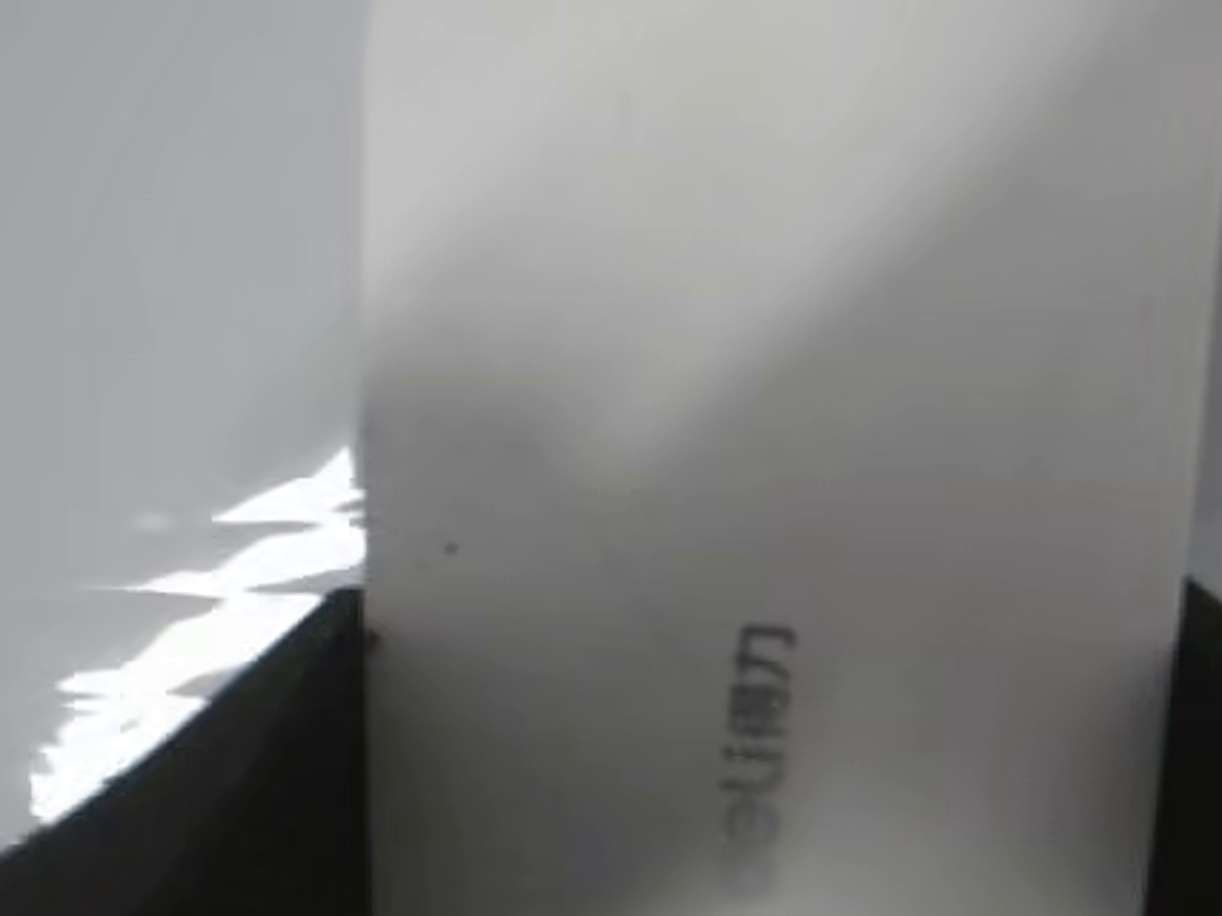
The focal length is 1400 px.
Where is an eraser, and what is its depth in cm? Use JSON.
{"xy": [794, 402], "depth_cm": 9.9}
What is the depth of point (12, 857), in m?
0.079
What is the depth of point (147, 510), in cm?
14.3
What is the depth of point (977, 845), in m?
0.104
